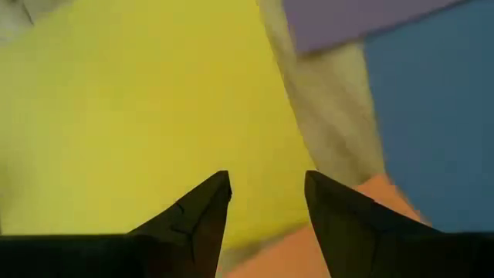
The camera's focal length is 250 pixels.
remaining stroke from the jaw tips to the yellow sheet @ (144, 104): 11 centimetres
measured fingertip distance to the purple sheet @ (328, 22): 12 centimetres
TCP correction for the yellow sheet @ (144, 104): 9 centimetres to the left, 1 centimetre up
